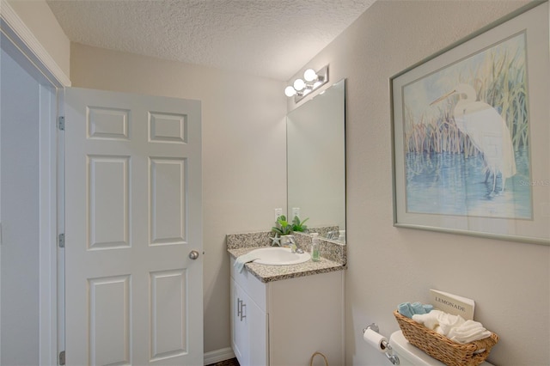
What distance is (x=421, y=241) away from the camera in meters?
1.21

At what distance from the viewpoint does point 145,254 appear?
1.67 meters

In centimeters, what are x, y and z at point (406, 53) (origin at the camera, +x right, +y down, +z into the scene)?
(65, -64, 129)

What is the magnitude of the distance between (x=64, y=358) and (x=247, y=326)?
1083 mm

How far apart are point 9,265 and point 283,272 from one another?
168 cm

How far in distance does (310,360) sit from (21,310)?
5.95ft

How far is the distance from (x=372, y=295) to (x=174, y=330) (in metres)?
1.29

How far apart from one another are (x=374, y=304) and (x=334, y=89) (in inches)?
54.4

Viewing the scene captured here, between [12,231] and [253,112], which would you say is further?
[253,112]

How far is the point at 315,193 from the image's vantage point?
6.69ft

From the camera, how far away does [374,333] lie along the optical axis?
4.30 ft

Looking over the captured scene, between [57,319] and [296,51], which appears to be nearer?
[57,319]

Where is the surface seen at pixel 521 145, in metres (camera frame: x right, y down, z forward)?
(0.81, -0.12, 0.86)

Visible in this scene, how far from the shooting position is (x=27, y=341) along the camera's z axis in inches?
64.3

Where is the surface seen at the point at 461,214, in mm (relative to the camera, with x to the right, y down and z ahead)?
(745, 125, 1043)

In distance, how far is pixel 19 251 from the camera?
1628 mm

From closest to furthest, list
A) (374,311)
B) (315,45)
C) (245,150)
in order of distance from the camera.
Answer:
(374,311) → (315,45) → (245,150)

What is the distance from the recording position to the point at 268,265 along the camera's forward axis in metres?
1.68

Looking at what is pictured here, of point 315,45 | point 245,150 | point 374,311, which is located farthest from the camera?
point 245,150

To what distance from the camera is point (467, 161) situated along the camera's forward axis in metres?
1.02

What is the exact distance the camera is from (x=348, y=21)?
162 cm

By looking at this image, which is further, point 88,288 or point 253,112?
point 253,112

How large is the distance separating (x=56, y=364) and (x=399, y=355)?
188cm
